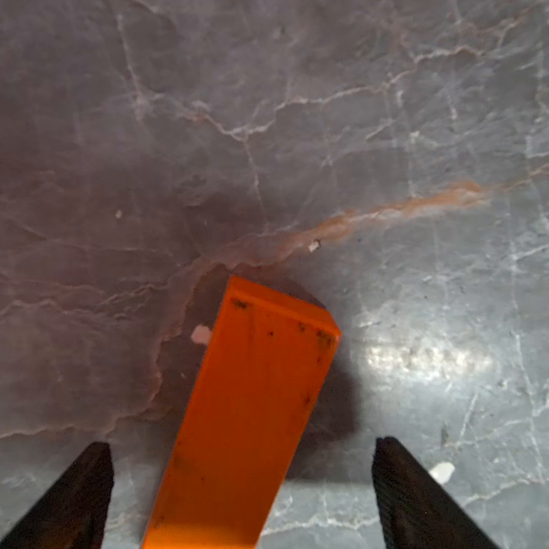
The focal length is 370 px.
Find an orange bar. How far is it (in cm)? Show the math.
Position in the image: (273, 340)
Edge pixels: (181, 427), (289, 463)
Size in the image = sqrt((289 - 181)**2 + (463 - 427)**2) = 114 px
Real size ~ 2.9 cm
Depth = focal length * real size / size in the image = 370 * 2.9 / 114 = 9.4 cm
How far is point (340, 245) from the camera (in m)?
0.10
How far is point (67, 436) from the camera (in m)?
0.11
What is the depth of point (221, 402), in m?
0.09
